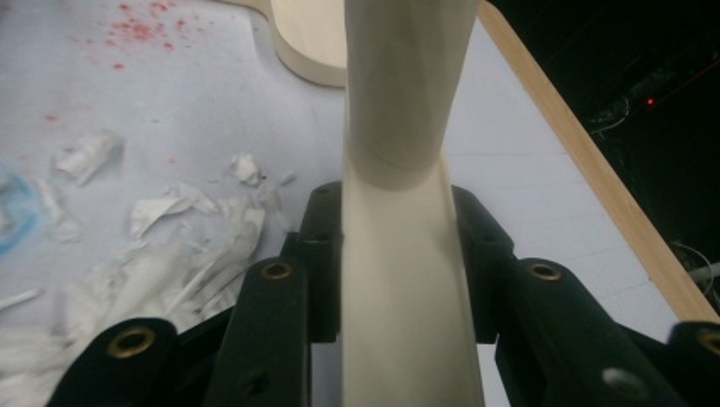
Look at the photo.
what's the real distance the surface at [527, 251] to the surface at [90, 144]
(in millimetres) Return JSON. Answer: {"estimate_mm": 250}
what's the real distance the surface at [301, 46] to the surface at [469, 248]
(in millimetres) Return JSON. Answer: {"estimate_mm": 220}
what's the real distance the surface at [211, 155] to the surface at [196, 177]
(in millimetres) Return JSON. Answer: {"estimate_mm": 16}
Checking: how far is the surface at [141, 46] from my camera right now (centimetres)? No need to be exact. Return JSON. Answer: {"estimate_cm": 21}
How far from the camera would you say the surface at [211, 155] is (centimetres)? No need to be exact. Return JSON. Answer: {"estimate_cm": 19}
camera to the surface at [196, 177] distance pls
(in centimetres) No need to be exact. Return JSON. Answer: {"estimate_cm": 18}
